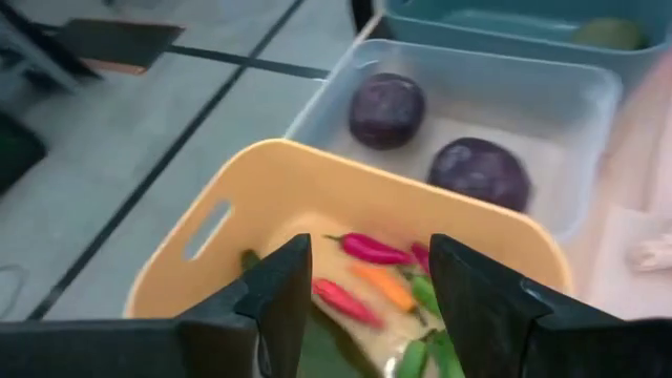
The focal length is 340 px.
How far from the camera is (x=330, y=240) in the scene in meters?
0.264

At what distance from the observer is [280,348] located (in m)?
0.072

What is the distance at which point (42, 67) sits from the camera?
2.002m

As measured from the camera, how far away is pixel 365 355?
201mm

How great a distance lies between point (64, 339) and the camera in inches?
1.40

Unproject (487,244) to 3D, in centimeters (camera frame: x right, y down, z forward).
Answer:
(8.1, 2.8, 18.6)

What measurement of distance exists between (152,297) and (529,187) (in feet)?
0.782

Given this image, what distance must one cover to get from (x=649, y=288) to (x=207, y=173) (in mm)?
1549

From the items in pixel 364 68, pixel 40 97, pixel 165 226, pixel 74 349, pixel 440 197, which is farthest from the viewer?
pixel 40 97

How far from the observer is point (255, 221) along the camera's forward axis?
0.839 feet

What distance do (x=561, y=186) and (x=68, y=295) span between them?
1752mm

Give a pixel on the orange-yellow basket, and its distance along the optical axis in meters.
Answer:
(264,200), 0.254 meters

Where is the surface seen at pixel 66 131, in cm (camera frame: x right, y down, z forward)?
(-163.1, -36.3, 201.1)

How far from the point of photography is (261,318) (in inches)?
2.38

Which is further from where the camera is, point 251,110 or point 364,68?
point 251,110

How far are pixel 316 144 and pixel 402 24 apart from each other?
117 millimetres

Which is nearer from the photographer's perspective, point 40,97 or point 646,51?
point 646,51

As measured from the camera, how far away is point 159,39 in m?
2.293
